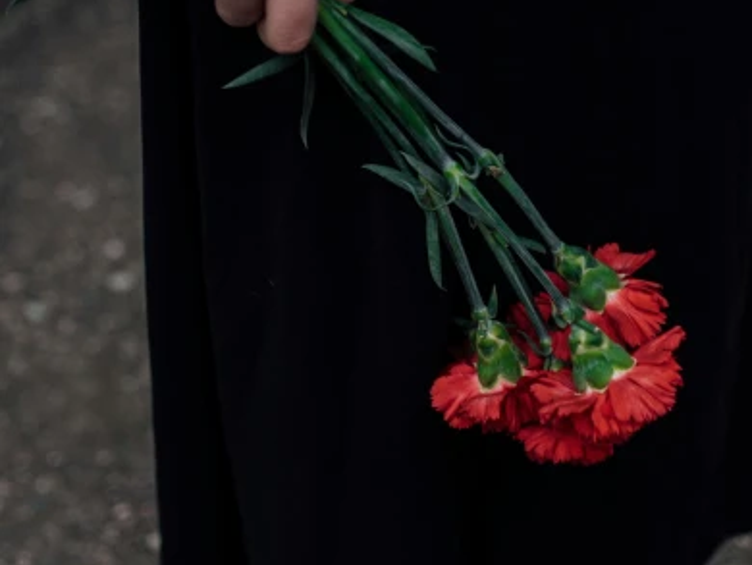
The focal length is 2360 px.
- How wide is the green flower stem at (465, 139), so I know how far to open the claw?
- About 5 mm
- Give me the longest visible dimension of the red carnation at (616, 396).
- About 72 mm
